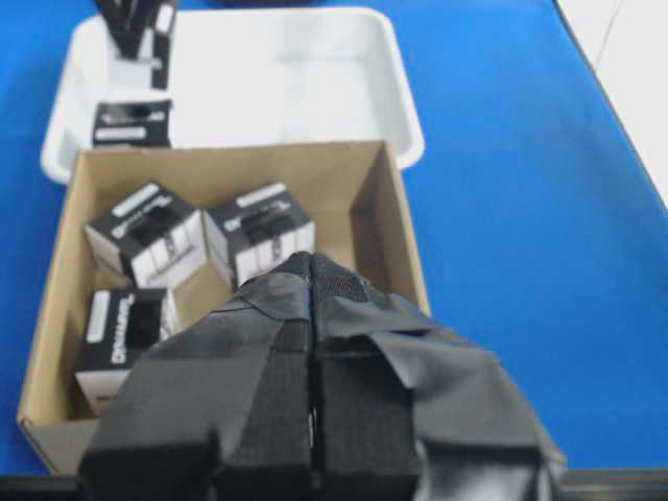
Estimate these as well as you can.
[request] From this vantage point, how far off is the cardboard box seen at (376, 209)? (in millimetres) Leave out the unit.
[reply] 514
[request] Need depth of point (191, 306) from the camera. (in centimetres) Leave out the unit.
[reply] 46.2
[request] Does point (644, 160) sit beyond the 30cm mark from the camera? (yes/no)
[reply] Yes
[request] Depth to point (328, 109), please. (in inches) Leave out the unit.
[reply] 23.8
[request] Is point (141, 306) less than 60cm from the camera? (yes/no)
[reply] Yes
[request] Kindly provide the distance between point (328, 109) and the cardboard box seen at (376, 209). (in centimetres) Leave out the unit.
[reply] 13.8
